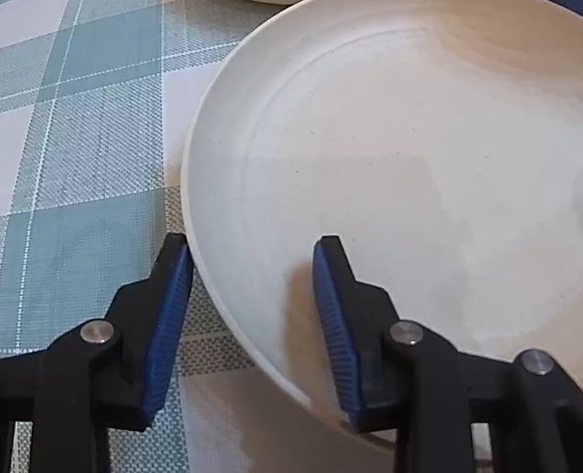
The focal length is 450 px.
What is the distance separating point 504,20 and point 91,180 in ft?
0.66

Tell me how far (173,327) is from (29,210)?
12.7 centimetres

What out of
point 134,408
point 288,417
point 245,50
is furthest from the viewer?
point 245,50

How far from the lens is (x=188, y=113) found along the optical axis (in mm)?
198

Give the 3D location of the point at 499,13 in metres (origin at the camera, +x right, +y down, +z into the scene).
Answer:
(0.099, -0.096, 0.170)

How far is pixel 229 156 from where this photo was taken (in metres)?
0.15

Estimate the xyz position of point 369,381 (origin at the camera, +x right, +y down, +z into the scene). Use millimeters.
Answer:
(14, 26, 74)

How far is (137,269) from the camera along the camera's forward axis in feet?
0.53

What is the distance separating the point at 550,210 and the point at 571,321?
4.5 centimetres

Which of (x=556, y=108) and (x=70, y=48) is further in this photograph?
(x=70, y=48)

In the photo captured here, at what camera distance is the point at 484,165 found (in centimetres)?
16.1

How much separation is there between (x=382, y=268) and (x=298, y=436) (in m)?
0.06

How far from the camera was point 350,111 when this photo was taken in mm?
173

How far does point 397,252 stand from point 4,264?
15.7 cm

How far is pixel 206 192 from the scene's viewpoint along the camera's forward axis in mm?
136

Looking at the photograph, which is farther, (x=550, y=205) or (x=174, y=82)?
(x=174, y=82)

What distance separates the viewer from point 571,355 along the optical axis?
0.12 m

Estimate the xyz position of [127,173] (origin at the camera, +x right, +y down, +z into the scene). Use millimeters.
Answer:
(-71, -26, 183)

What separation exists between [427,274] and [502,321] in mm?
30

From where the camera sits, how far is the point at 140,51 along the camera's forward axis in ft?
0.74

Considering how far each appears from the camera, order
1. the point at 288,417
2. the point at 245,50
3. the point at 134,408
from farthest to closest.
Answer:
the point at 245,50
the point at 288,417
the point at 134,408

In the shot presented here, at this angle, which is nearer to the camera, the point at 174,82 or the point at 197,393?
the point at 197,393

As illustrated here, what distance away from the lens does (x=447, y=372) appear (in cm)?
7.1
